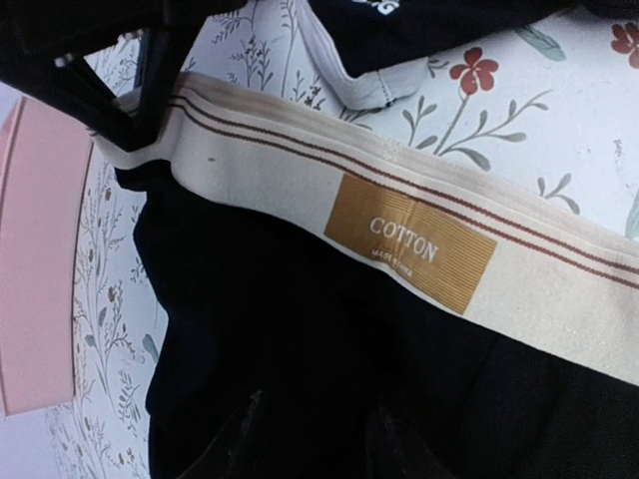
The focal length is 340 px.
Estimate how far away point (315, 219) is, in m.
0.12
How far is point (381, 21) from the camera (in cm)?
9.2
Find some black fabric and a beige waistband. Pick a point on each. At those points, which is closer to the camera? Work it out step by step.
Black fabric: at (305, 368), depth ~ 11.6 cm
Beige waistband: at (511, 263), depth ~ 8.5 cm
Compare the depths: 8.5 < 11.6
Closer to the camera: beige waistband
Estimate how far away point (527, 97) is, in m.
0.09
